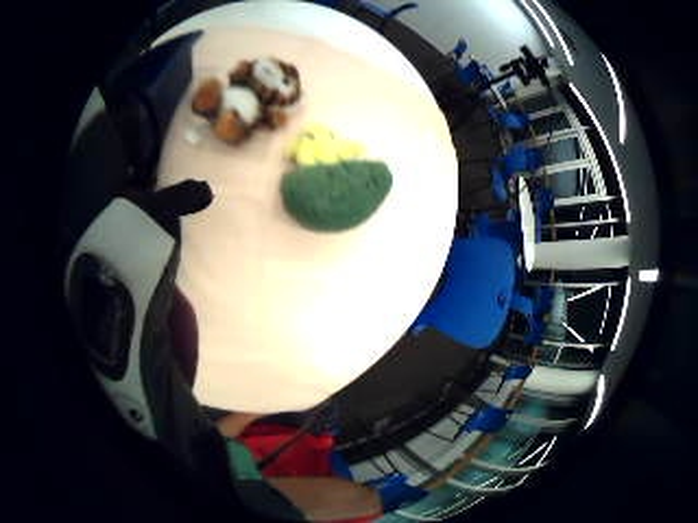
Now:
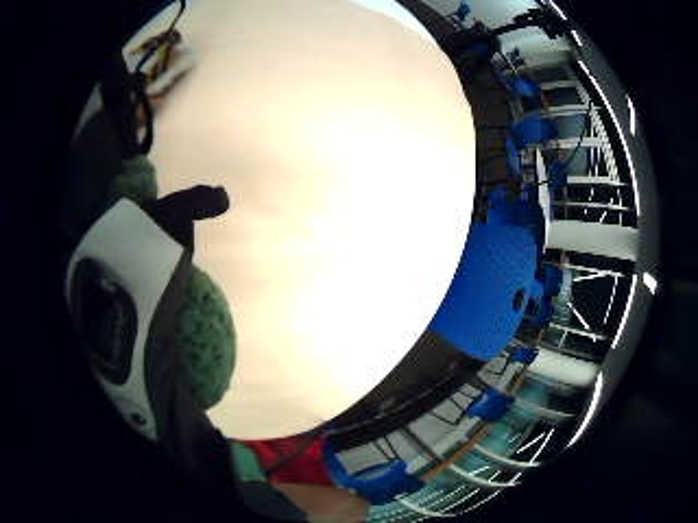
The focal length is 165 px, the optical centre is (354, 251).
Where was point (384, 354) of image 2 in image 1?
[401, 311]
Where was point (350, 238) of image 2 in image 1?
[385, 227]
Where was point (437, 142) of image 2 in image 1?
[430, 179]
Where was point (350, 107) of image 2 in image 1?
[387, 159]
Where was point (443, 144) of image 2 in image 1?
[434, 180]
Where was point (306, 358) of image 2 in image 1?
[357, 299]
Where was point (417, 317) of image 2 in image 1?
[421, 287]
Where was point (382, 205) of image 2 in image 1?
[401, 213]
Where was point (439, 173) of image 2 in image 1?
[431, 197]
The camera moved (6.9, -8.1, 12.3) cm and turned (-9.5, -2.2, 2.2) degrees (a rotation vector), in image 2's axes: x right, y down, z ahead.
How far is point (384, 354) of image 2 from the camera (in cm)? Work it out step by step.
In image 1: (401, 311)
Lens distortion: too large to triangulate
Estimated depth ≈ 20.7 cm
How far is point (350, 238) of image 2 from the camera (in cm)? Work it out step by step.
In image 1: (385, 227)
Lens distortion: small
Corrected for the turn = (385, 227) rotated by (9.5, 2.2, -2.2) degrees = (391, 196)
Disparity in y = 196 − 238 = -42 px
Pixels from centre = 196 − 251 = -55 px
Depth = (focal length × move down − pixels from centre × move ahead) / disparity = (165 × (-8.1) − (-55) × 12.3) / (-42) = (-1336.5 − (-676.5)) / (-42) = -660 / (-42) = 15.7 cm
